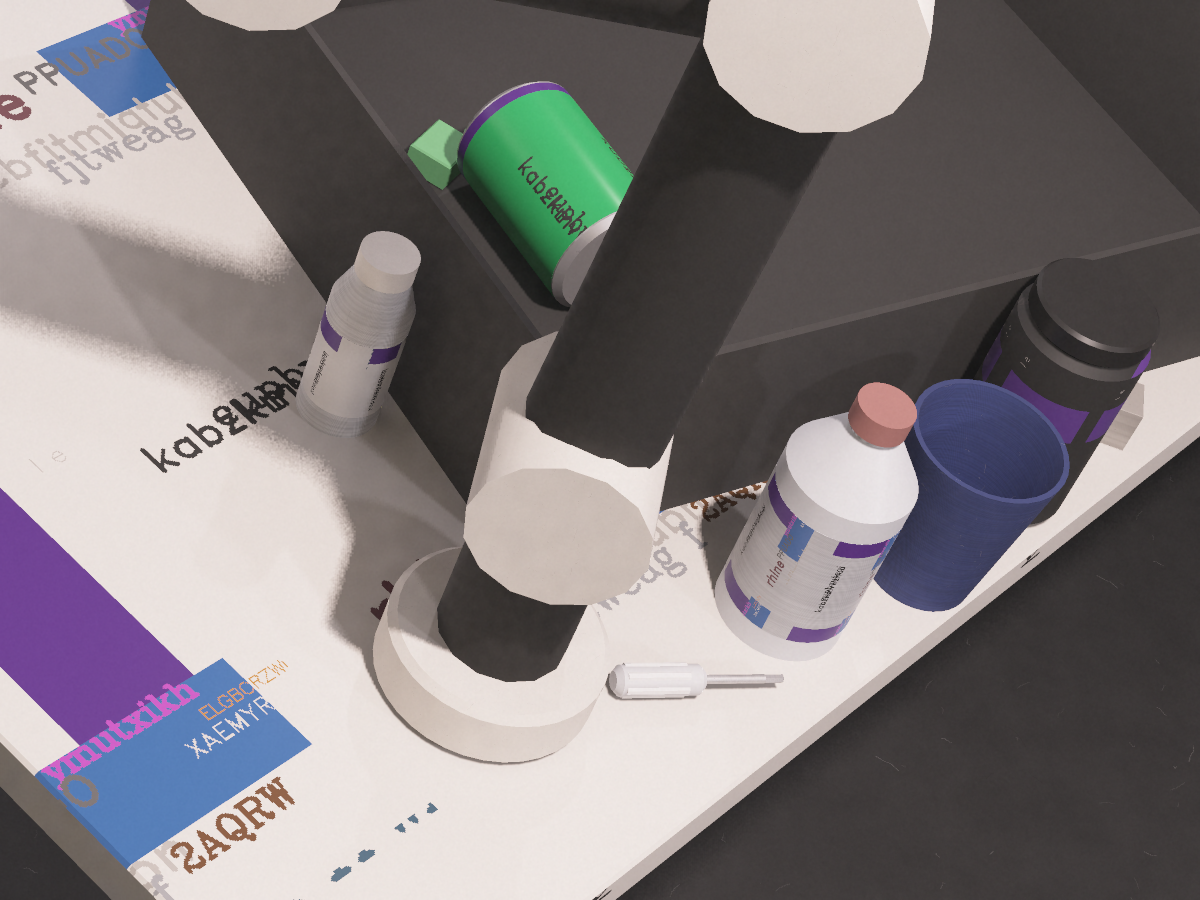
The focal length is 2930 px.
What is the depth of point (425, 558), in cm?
139.3
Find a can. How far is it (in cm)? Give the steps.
Position in the image: (545, 180)
Opposite edges: (500, 225), (608, 144)
Size in the image = sqrt((608 - 500)^2 + (225 - 144)^2) = 135 px
Real size: about 7.3 cm
Depth = focal length * real size / size in the image = 2930 * 7.3 / 135 = 158.4 cm
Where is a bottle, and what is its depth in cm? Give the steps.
Position in the image: (360, 338)
Opposite edges: (321, 319), (402, 348)
Size in the image = sqrt((402 - 321)^2 + (348 - 319)^2) = 86 px
Real size: about 4.2 cm
Depth = focal length * real size / size in the image = 2930 * 4.2 / 86 = 143.1 cm
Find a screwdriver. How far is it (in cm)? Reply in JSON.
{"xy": [673, 679], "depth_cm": 141.3}
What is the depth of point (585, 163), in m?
1.56
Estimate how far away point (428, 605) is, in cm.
137.0
